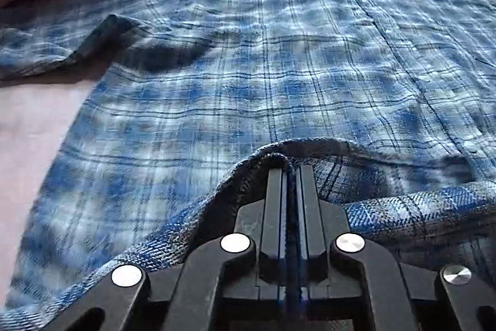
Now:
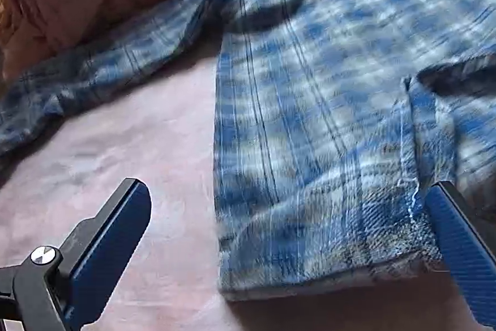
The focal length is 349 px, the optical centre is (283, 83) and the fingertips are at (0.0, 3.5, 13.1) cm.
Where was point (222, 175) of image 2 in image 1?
[34, 220]
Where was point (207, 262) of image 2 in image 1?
[1, 289]
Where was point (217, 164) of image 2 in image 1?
[35, 205]
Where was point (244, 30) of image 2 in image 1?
[134, 65]
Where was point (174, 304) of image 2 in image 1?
out of view
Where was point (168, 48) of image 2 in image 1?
[65, 52]
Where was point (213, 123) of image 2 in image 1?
[52, 160]
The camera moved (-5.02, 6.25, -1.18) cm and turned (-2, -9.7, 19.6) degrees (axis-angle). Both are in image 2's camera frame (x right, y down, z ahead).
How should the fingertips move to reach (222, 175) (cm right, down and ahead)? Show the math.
Same point in image 1: (34, 220)
Lens distortion: too large to triangulate
Estimated depth ≈ 19.1 cm
Right of the camera ≈ -3.5 cm
Down from the camera ≈ 5.2 cm
From the fingertips = (right, down, depth) - fingertips = (-3.5, 5.2, 19.1) - (0.0, 3.5, 13.1) = (-3.5, 1.7, 6.0) cm
Between the fingers? no
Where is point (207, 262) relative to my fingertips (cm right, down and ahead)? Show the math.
Same point in image 1: (1, 289)
Lens distortion: too large to triangulate
Estimated depth ≈ 15.6 cm
Right of the camera ≈ -3.8 cm
Down from the camera ≈ 8.9 cm
From the fingertips = (right, down, depth) - fingertips = (-3.8, 8.9, 15.6) - (0.0, 3.5, 13.1) = (-3.8, 5.4, 2.5) cm
Between the fingers? no
